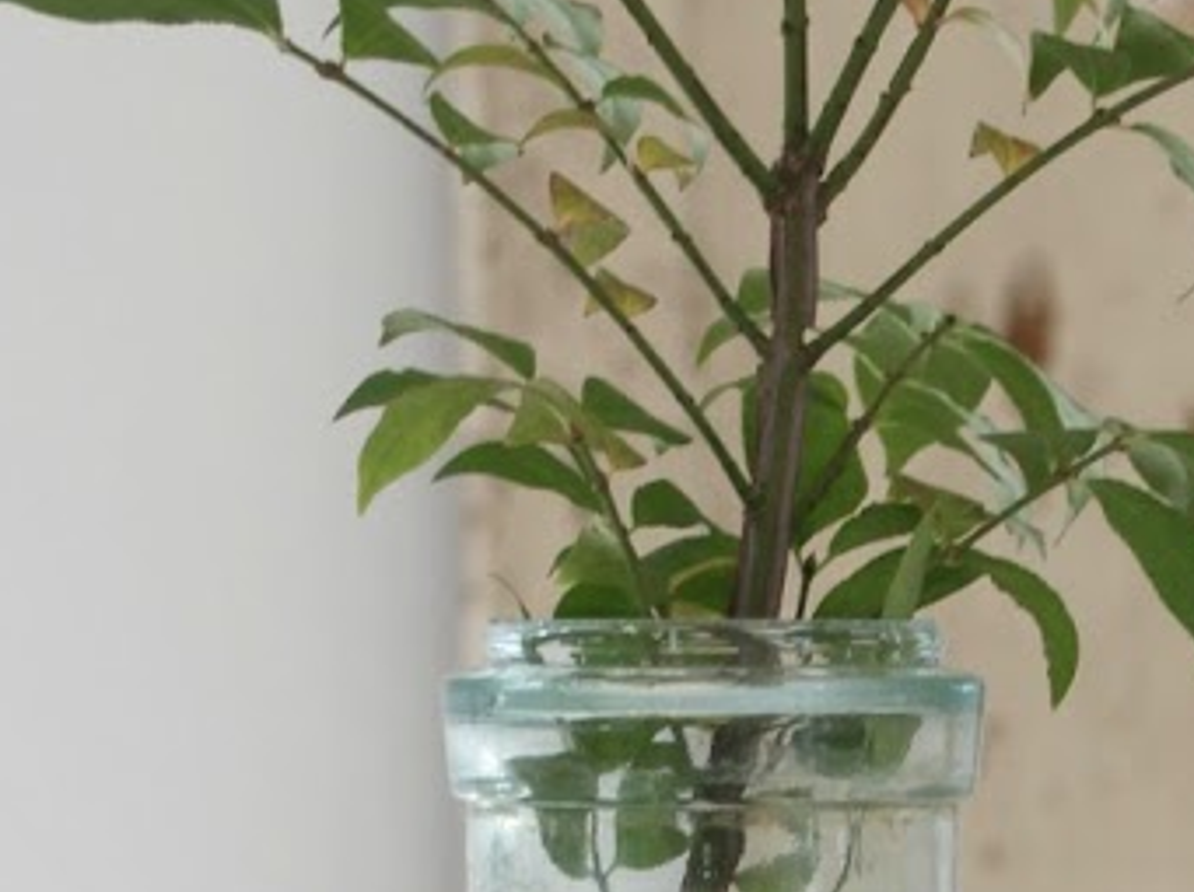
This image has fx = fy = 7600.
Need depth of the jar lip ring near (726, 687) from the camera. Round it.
0.98 meters

